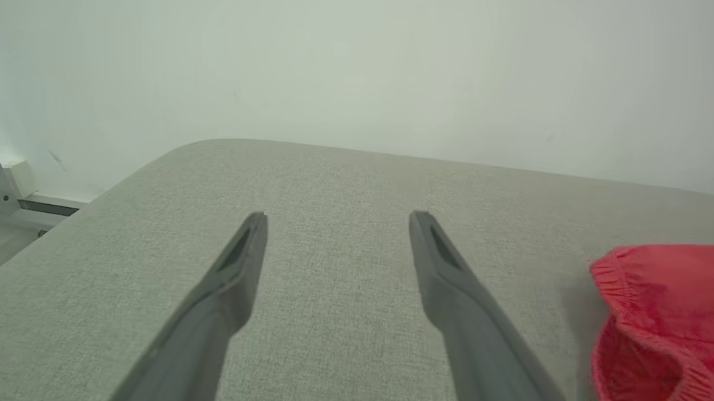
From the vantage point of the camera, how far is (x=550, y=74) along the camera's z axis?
1.975 feet

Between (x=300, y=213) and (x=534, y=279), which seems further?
(x=300, y=213)

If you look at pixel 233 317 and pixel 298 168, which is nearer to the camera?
pixel 233 317

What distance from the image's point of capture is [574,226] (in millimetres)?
361

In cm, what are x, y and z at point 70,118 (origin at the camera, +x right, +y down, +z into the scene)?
(-64.5, -18.6, 74.9)

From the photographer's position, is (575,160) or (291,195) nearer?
(291,195)

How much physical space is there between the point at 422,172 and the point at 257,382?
0.316 metres

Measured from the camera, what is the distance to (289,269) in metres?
0.279

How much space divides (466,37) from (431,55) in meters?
0.059

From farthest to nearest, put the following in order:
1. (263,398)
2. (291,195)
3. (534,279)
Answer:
(291,195) → (534,279) → (263,398)

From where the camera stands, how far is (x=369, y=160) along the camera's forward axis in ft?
1.579

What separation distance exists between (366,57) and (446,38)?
5.30 inches

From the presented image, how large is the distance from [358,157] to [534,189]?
0.717 feet

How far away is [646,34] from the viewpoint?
559 mm

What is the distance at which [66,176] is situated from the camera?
826mm

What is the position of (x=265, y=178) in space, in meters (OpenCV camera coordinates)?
(-0.108, -0.026, 0.413)

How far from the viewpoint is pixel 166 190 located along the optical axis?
385 millimetres

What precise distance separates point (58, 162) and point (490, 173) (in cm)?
96.5

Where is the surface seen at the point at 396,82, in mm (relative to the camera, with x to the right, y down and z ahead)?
(68, -207, 636)

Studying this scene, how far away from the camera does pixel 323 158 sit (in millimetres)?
475

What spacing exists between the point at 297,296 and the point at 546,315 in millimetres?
180

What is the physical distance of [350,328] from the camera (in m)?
0.239

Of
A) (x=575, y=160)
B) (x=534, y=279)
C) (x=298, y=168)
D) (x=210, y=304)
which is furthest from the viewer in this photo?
(x=575, y=160)
